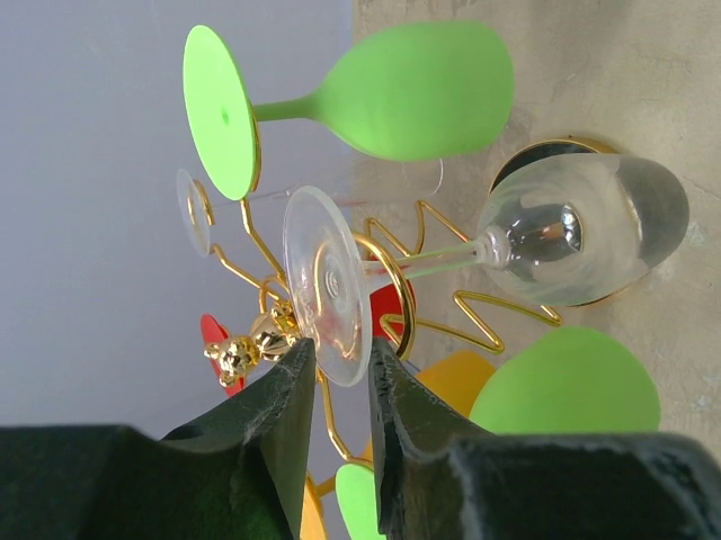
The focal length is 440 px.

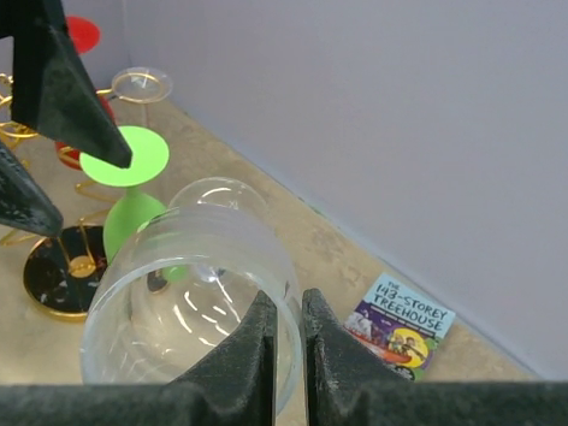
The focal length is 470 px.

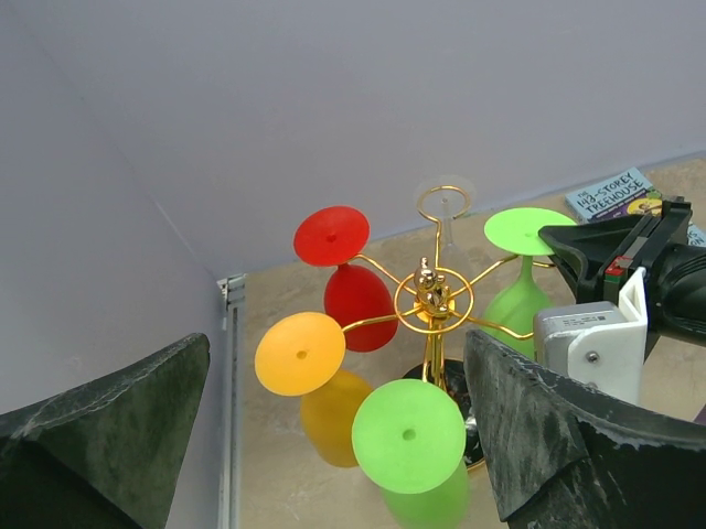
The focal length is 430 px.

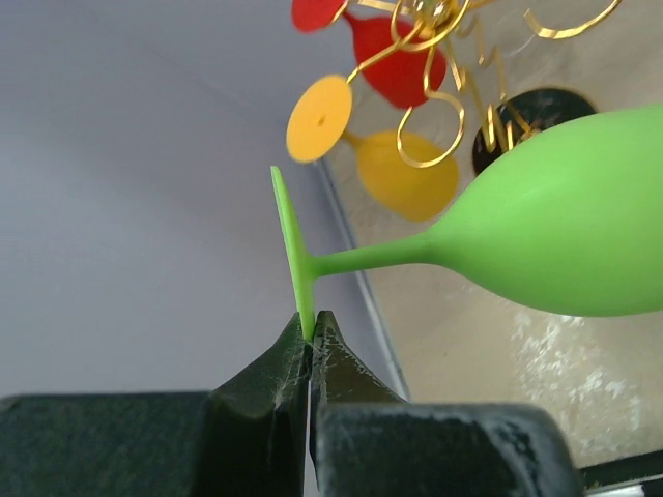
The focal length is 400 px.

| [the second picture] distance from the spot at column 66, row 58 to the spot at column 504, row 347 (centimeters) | 71.2 |
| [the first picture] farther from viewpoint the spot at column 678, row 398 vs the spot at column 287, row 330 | spot at column 678, row 398 |
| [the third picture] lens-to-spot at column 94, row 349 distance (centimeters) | 46.4 |
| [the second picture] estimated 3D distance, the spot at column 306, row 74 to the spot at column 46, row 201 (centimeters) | 55.7 |
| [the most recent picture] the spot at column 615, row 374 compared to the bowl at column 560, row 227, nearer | bowl at column 560, row 227 |
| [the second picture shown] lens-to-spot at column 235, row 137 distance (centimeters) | 90.2 |
